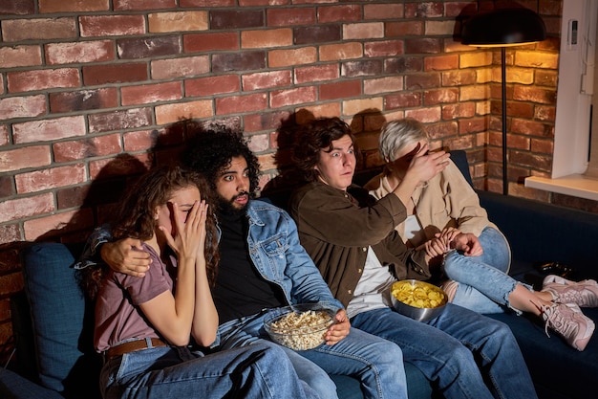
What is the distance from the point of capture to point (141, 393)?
1993 mm

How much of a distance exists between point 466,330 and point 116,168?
1.39 meters

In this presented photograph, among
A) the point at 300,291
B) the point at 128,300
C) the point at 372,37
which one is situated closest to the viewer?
the point at 128,300

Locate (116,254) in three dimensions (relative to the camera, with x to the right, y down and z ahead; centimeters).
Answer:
(-52, 16, 209)

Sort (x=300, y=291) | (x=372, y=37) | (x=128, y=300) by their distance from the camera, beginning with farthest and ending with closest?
1. (x=372, y=37)
2. (x=300, y=291)
3. (x=128, y=300)

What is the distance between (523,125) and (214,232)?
2059mm

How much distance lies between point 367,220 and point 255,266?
43 cm

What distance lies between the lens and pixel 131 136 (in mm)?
2686

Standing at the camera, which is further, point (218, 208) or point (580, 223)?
point (580, 223)

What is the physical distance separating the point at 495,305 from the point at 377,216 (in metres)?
0.60

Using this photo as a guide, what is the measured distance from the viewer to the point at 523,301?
267 centimetres

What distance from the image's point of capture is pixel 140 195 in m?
2.22

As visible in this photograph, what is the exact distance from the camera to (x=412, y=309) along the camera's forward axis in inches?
100

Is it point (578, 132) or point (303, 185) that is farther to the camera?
point (578, 132)

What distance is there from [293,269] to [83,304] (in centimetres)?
72

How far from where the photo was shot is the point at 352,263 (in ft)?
8.73

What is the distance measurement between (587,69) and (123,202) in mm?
2446

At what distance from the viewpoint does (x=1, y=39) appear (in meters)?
2.33

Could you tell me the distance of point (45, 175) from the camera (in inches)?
98.6

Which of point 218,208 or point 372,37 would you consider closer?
point 218,208

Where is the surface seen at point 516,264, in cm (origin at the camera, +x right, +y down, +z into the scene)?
(96, 29, 322)

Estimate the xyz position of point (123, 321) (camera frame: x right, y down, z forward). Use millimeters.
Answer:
(-511, 354, 2127)

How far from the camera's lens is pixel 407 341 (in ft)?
8.19
